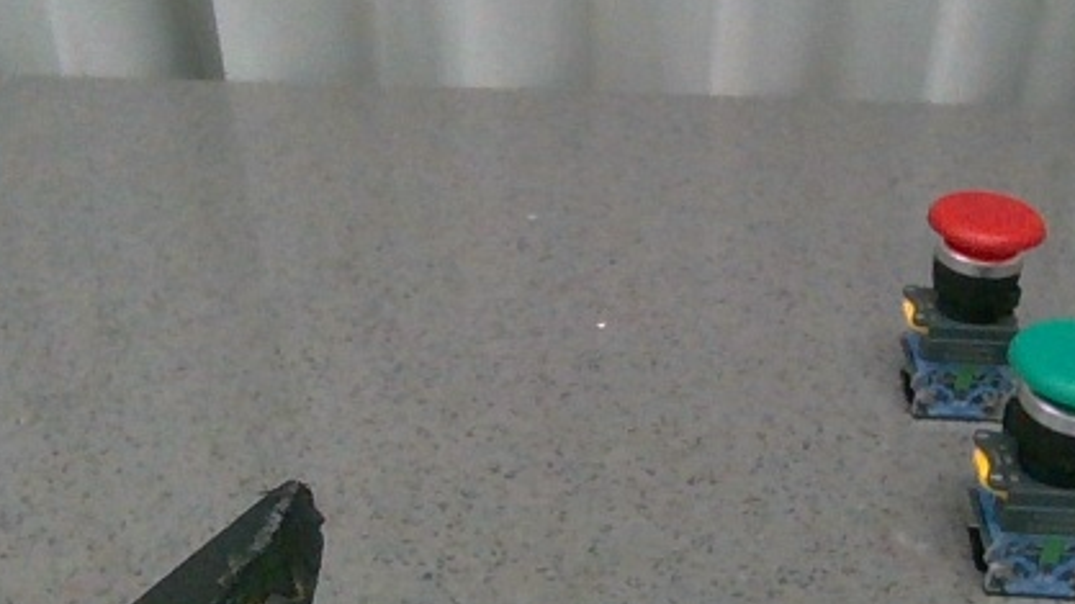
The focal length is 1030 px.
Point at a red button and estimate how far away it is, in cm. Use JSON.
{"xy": [986, 227], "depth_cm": 33.7}
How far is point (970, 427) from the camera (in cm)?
36.5
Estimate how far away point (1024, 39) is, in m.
0.671
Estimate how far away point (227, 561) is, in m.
0.083
